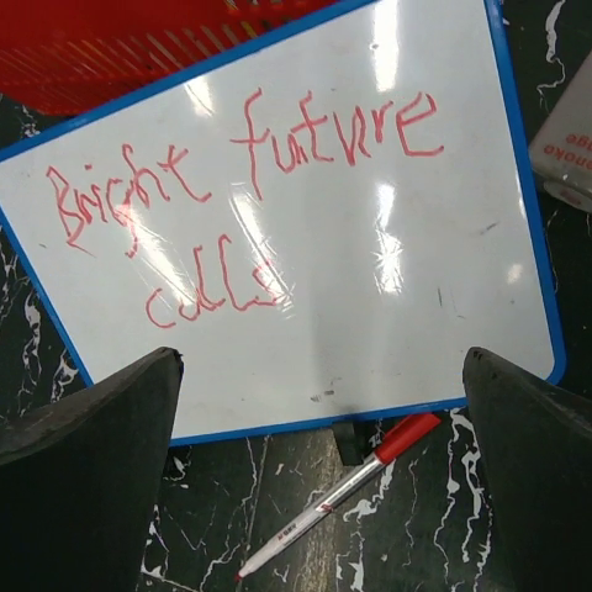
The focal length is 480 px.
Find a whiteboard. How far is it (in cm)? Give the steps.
Location: (302, 212)
Opposite edges: (232, 51), (307, 427)
Apparent size = sqrt((307 - 232)^2 + (427 - 51)^2) = 383 px
Physical size ≈ 21.3 cm
Distance from the camera = focal length * physical size / apparent size = 480 * 21.3 / 383 = 26.7 cm
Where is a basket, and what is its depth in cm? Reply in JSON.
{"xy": [67, 56], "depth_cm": 36.7}
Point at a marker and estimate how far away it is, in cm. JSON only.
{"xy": [415, 426], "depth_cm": 28.9}
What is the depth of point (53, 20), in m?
0.323
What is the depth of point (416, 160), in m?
0.228
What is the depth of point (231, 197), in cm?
25.6
